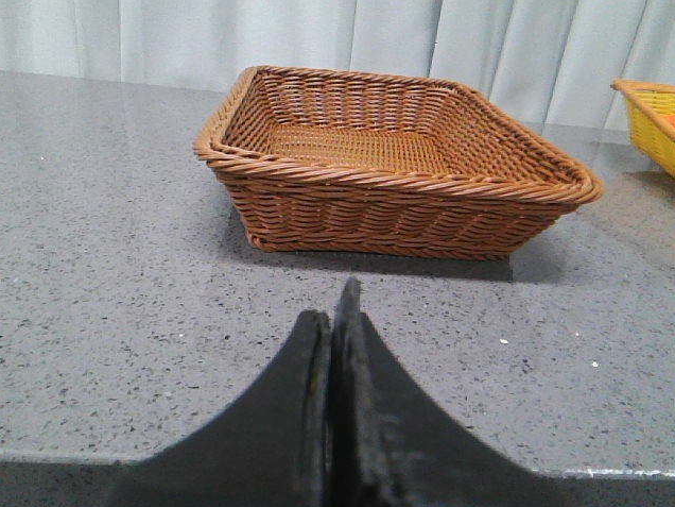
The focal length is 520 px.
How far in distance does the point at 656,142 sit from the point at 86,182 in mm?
543

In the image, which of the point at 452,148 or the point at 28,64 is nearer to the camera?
the point at 452,148

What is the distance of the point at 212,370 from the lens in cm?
22.8

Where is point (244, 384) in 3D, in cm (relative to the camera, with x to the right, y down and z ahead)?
(-3.9, 5.5, 22.2)

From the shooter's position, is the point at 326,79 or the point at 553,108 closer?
the point at 326,79

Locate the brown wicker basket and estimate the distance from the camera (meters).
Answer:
[391,202], 0.288 meters

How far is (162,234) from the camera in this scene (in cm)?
33.3

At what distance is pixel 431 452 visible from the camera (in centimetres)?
6.7

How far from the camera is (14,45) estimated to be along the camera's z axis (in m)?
0.694

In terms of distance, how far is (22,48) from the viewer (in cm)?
69.7

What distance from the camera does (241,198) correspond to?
0.294m

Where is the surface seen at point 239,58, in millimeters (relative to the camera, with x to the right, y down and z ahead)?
(-138, -272, 721)

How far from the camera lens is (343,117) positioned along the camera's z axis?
0.574m

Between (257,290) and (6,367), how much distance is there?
0.384 ft

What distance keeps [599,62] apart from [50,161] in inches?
28.23

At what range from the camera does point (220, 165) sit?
27.1cm

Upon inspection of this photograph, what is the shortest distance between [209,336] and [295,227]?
90 mm

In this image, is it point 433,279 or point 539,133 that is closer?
point 433,279
